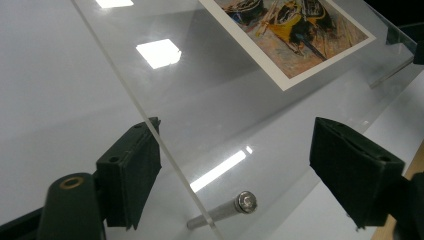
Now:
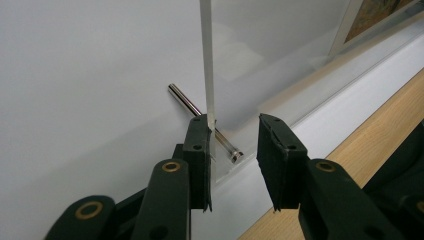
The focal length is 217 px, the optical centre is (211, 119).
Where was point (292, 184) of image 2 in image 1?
on the gripper
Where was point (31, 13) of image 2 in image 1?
[30, 113]
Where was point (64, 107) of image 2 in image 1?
out of view
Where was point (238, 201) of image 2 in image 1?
out of view
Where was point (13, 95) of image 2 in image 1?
out of view
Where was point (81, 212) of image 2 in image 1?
on the gripper
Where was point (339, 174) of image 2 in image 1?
on the gripper
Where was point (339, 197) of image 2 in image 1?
on the gripper
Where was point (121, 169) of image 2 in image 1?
out of view
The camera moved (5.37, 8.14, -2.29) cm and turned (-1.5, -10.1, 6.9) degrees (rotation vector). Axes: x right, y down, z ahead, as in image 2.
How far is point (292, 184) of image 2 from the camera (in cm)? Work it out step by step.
In image 1: it moves with the camera, so can't triangulate
Depth by eye ≈ 7.6 cm
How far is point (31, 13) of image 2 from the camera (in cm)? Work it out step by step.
In image 1: (30, 113)
Lens distortion: small
Without the rotation = (30, 113) rotated by (1.5, 10.1, -6.9) degrees = (87, 125)
Disparity in y = 125 − 13 = 112 px
Pixels from centre = 125 − 119 = 6 px
Depth = (focal length × move down − pixels from centre × move ahead) / disparity = (217 × 8.14 − 6 × (-2.29)) / 112 = (1766.38 − (-13.74)) / 112 = 1780.12 / 112 = 15.9 cm
